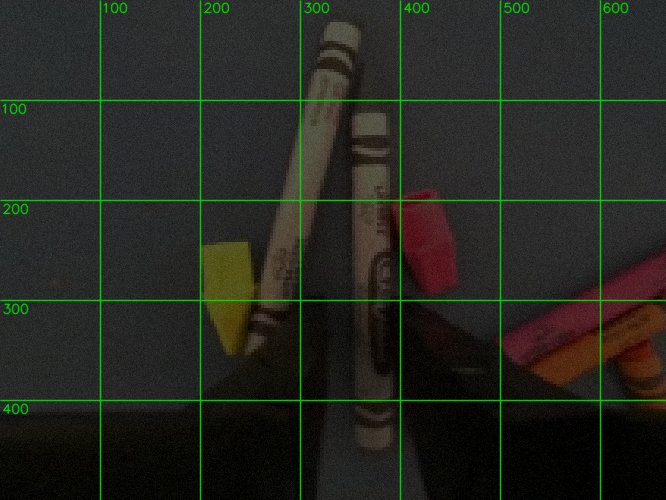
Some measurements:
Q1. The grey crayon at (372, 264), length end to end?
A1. About 3 inches.

